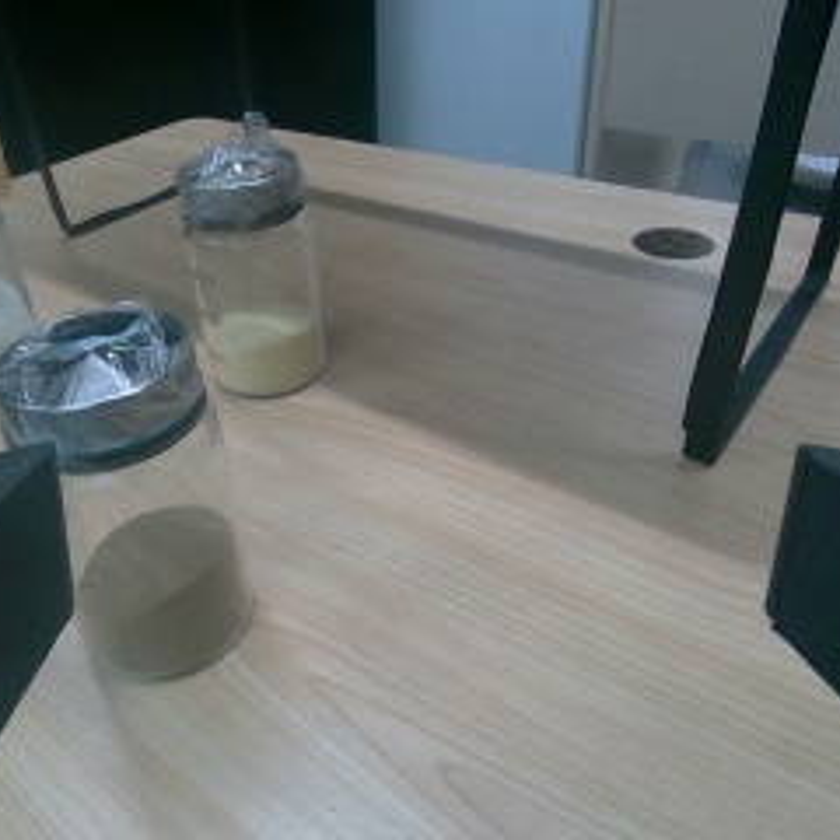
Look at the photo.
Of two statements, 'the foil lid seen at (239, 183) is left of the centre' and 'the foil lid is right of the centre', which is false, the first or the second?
The second

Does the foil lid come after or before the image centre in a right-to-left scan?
After

